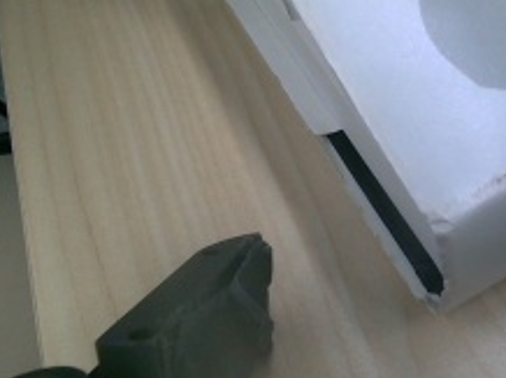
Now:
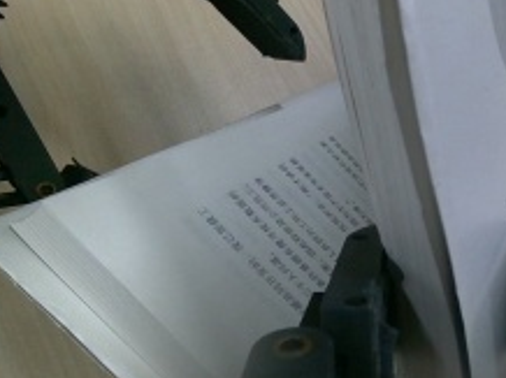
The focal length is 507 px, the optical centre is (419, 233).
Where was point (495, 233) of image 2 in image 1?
moved
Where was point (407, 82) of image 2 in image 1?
moved
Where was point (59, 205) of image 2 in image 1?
moved
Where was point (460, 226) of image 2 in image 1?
moved
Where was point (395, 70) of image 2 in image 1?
moved
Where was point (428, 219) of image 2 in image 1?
moved
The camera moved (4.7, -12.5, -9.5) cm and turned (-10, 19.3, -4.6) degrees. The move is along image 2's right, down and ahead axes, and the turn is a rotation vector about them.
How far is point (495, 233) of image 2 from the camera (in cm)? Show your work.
Match in image 1: it moved, so can't triangulate
Depth ≈ 9.4 cm
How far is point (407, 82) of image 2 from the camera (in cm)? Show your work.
Match in image 1: it moved, so can't triangulate
Depth ≈ 7.4 cm
